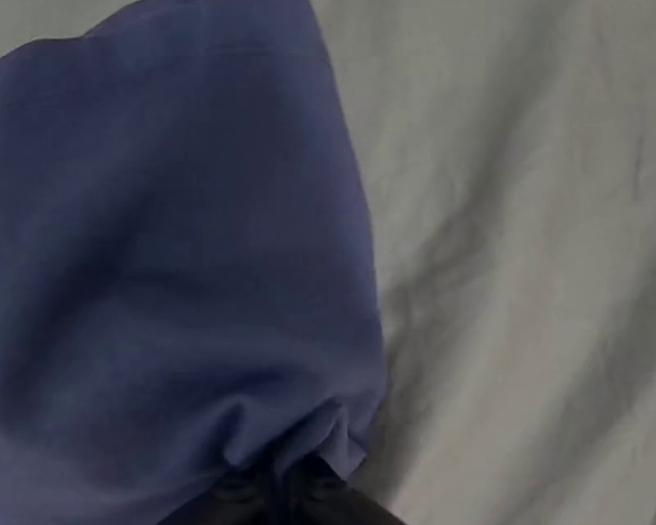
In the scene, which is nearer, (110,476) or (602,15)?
(110,476)

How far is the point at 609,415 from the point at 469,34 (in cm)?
11.3

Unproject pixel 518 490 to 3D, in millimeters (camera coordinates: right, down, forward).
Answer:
(52, 60, 109)

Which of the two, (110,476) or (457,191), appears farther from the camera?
(457,191)

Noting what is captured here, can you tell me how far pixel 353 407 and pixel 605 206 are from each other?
0.285ft

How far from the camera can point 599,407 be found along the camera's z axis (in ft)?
0.360

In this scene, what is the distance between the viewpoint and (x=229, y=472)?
0.315ft

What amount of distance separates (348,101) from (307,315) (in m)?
0.060

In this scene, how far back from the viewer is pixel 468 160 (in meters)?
0.120

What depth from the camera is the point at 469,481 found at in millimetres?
110

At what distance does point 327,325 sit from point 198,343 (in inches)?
1.16

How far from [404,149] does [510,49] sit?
4.7 cm

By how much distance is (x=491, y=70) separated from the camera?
0.401 ft

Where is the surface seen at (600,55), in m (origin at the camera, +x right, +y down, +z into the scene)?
(0.085, -0.063, 0.121)

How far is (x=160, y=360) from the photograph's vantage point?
100 millimetres

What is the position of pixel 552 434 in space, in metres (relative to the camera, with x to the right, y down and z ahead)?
(0.060, 0.045, 0.110)

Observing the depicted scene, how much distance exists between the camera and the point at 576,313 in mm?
113

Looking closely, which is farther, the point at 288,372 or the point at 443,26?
the point at 443,26

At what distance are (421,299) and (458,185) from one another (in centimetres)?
3.1

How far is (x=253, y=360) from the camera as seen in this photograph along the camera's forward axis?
0.328 feet

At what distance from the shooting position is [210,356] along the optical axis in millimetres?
100
